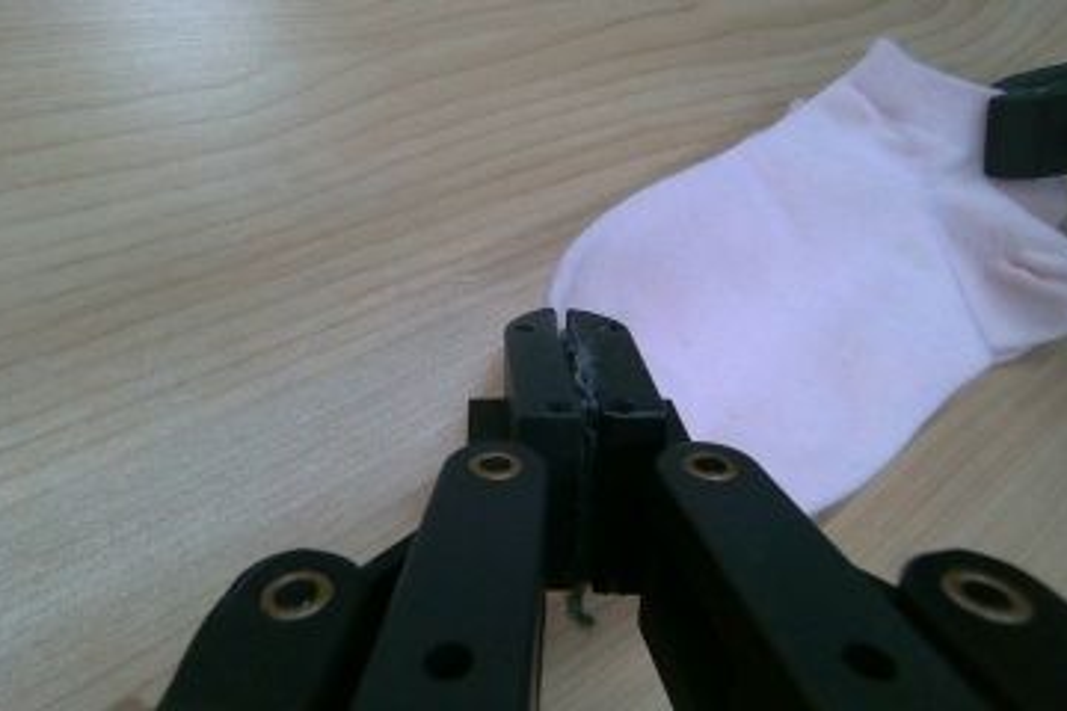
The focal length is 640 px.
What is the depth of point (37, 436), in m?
0.10
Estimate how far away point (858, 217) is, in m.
0.17
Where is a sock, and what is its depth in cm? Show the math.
Pixel: (822, 274)
Opposite edges: (736, 145), (930, 415)
Span in pixels = √((930 - 736)² + (415 - 145)²) = 332 px
Physical span ≈ 8.5 cm
Depth = focal length · physical span / span in pixels = 640 · 8.5 / 332 = 16.4 cm
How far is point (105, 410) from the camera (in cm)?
10.8
